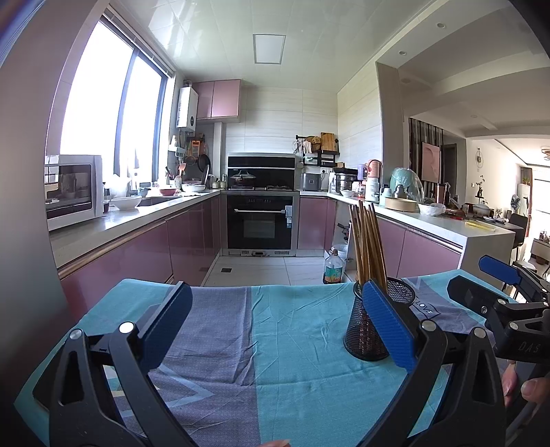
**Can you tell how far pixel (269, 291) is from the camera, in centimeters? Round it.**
41

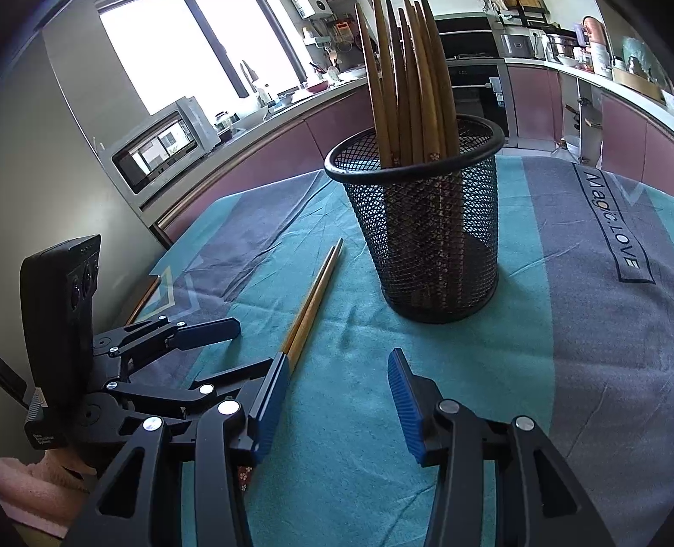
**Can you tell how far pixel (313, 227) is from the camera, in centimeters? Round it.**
27

